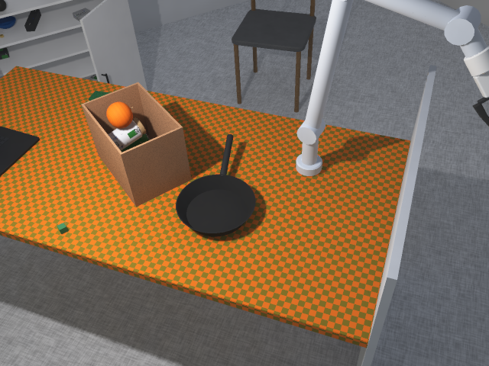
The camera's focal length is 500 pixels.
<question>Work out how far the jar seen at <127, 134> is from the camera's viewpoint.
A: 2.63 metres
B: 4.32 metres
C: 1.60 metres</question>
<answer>C: 1.60 metres</answer>
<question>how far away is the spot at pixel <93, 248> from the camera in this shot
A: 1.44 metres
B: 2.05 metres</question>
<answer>A: 1.44 metres</answer>
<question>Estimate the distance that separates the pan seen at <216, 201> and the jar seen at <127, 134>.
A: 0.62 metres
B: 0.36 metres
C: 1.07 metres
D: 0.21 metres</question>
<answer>B: 0.36 metres</answer>
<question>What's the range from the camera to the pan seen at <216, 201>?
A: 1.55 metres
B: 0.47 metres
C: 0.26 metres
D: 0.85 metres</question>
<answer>A: 1.55 metres</answer>
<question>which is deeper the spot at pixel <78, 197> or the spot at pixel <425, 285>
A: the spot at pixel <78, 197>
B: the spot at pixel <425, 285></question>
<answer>B: the spot at pixel <425, 285></answer>
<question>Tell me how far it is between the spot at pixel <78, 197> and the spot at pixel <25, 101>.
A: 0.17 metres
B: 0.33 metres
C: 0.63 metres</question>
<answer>C: 0.63 metres</answer>
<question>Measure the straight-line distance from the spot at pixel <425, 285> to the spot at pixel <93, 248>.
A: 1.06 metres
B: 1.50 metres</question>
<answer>B: 1.50 metres</answer>
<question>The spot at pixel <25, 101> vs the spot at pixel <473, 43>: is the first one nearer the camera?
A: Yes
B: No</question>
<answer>B: No</answer>
